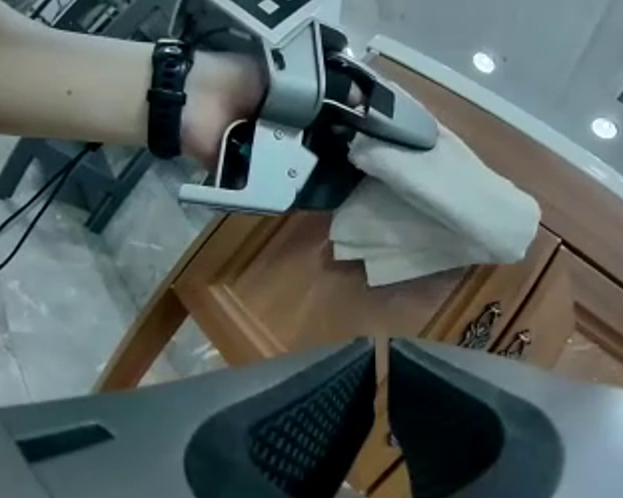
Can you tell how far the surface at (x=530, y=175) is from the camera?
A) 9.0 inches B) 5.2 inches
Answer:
A)
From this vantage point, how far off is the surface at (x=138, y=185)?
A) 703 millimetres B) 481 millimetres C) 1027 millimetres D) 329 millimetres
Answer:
C)
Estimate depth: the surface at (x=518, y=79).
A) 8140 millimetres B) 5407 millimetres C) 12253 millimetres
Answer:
B)
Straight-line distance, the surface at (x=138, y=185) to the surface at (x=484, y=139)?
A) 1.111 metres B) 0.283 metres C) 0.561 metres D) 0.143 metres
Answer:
A)
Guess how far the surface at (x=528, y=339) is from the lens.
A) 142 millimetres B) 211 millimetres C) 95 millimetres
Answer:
B)
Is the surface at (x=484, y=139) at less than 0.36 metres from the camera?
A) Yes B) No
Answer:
A)
